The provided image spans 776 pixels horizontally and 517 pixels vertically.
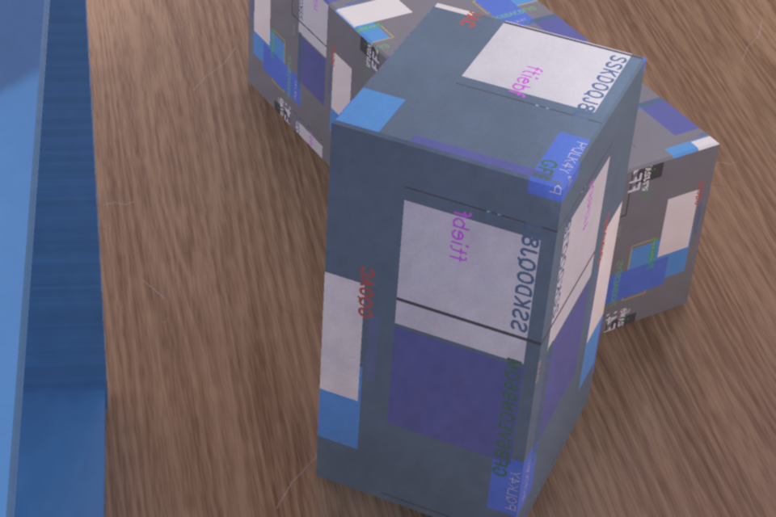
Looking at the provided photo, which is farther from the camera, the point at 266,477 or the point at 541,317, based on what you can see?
the point at 266,477

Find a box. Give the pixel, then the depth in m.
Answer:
(470, 261), 0.464 m

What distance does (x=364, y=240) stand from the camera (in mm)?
475

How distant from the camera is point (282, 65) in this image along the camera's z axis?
681 mm

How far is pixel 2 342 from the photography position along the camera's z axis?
0.231 m

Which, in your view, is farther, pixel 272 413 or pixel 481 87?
pixel 272 413

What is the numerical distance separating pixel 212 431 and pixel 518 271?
13.7cm

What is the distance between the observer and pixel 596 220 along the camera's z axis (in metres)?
0.492

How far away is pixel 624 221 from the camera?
57.0cm

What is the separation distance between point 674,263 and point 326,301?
156 mm

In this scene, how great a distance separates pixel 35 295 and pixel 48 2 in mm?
220

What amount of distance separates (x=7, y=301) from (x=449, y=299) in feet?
0.807

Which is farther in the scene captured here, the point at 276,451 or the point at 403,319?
the point at 276,451

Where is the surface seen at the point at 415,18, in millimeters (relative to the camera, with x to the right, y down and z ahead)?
(10, -86, 627)

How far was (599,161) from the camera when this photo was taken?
1.549 feet

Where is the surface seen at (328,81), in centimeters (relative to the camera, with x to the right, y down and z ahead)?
(-2.2, -6.6, 64.9)

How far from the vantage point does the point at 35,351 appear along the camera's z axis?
53.8 centimetres

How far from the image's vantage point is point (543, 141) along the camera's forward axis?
0.455 metres
